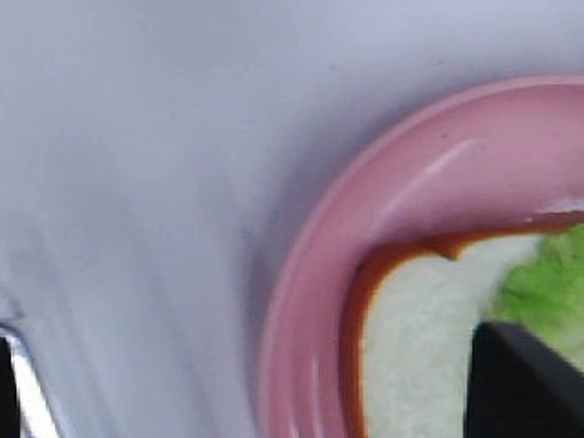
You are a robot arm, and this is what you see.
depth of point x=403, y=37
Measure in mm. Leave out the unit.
312

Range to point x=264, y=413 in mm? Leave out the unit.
282

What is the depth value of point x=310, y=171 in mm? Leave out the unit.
307

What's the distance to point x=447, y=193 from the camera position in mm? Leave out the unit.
308

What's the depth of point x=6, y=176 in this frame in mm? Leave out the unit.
288

